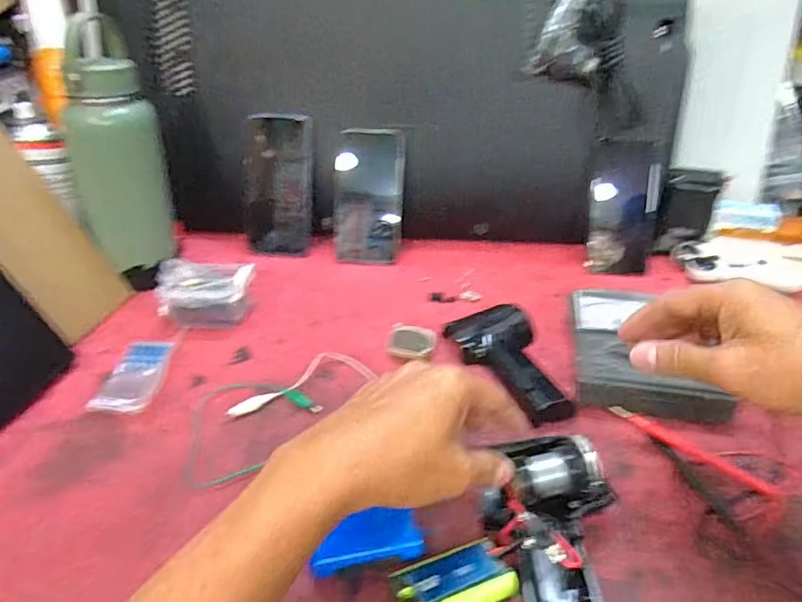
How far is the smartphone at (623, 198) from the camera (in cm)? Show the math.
Edge pixels: (625, 139), (618, 274)
True span across the view ≈ 16.3 cm
Span in the image = √((625 − 618)² + (274 − 139)²) = 135 px
Focal length ≈ 550 px
Distance from the camera = focal length × true span ÷ span in the image = 550 × 16.3 ÷ 135 = 66.4 cm
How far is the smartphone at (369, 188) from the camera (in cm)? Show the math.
Edge pixels: (369, 128), (369, 264)
True span across the view ≈ 16.8 cm
Span in the image = 264 − 128 = 136 px
Distance from the camera = focal length × true span ÷ span in the image = 550 × 16.8 ÷ 136 = 67.9 cm
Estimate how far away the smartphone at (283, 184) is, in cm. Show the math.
Edge pixels: (279, 114), (278, 253)
True span across the view ≈ 17.6 cm
Span in the image = √((279 − 278)² + (253 − 114)²) = 139 px
Distance from the camera = focal length × true span ÷ span in the image = 550 × 17.6 ÷ 139 = 69.6 cm
